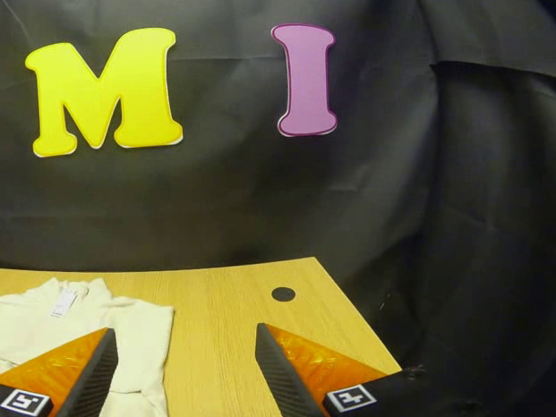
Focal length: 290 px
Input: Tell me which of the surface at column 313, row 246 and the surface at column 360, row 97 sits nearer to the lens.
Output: The surface at column 360, row 97.
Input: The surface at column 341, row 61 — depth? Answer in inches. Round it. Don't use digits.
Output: Twenty-six inches.
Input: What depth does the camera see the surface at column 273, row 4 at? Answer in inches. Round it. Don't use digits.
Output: Twenty-two inches.
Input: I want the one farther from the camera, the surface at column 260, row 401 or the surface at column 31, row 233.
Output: The surface at column 31, row 233.
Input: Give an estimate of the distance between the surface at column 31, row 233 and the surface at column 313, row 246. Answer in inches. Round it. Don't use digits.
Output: Thirty-two inches.
